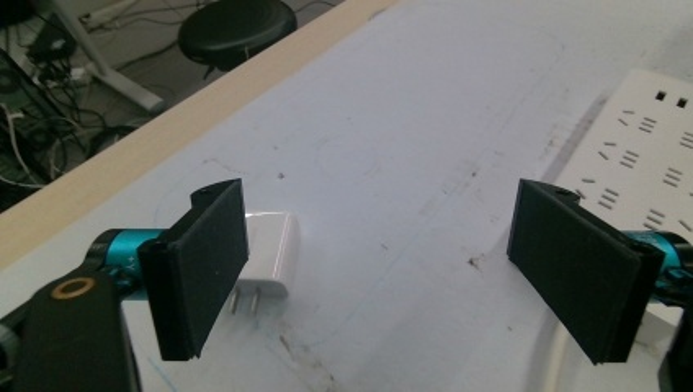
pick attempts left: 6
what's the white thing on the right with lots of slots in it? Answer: a power strip
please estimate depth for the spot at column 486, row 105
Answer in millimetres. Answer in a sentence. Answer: The depth at the spot at column 486, row 105 is 322 mm.
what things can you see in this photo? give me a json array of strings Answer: ["gripper jaws", "white plug-in charger", "white power strip", "table", "black round stool seat", "cables"]
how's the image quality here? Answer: it's a bit soft and grainy, but the main things are easy to make out.
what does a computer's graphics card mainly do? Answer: renders images for the display
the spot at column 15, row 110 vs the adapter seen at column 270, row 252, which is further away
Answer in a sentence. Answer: Of the spot at column 15, row 110 and the adapter seen at column 270, row 252, the one with the larger depth is the spot at column 15, row 110.
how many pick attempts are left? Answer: 6 attempts
